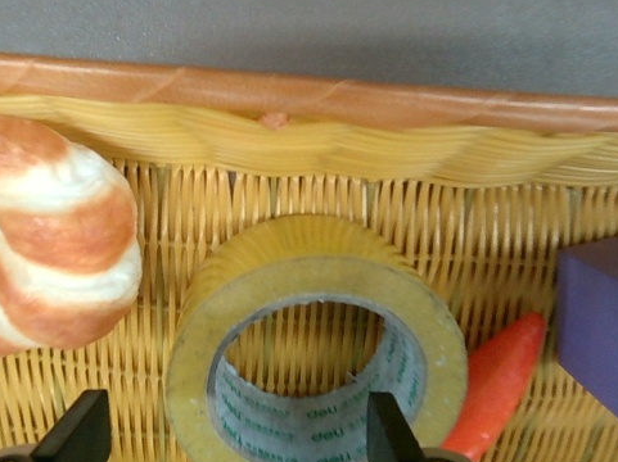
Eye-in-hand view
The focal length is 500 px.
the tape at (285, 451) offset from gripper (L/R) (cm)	right 1.8
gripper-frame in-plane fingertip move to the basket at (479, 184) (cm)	right 9.7, up 8.1
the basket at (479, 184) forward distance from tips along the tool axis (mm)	48
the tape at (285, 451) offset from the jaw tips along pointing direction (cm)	4.4
